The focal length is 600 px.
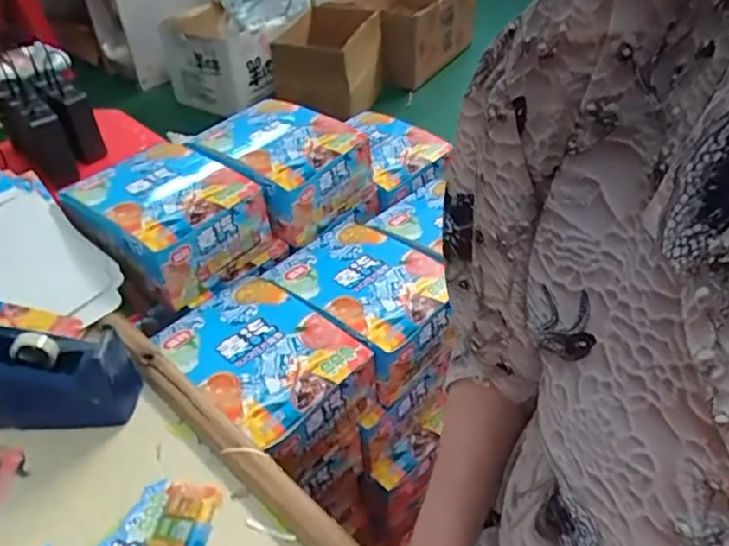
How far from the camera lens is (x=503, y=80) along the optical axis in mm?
258

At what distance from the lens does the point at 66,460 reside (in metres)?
0.511

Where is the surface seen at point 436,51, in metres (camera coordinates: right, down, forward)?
(0.266, -0.824, 2.240)

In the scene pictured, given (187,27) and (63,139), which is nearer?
(63,139)

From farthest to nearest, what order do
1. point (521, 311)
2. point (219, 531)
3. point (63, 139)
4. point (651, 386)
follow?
point (63, 139) → point (219, 531) → point (521, 311) → point (651, 386)

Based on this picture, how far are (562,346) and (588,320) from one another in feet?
0.077

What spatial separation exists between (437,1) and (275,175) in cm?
168.3

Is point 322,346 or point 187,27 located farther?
point 187,27

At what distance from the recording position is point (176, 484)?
0.488 meters

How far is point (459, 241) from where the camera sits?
0.359m

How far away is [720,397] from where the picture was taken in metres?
0.175

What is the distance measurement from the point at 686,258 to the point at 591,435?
0.085 m

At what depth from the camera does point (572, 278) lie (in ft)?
0.815

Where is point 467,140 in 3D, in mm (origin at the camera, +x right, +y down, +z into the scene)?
(55, -70, 320)

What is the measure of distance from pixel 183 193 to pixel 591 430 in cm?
55.3

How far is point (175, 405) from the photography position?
1.786ft

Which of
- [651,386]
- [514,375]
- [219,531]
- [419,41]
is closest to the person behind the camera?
[651,386]

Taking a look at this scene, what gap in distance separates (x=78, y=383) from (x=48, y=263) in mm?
254

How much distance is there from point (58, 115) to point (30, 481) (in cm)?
78.0

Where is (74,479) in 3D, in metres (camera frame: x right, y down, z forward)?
(-0.242, 0.172, 0.503)

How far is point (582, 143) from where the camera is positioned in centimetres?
22.7

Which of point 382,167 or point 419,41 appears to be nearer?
point 382,167

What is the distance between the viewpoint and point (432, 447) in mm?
734
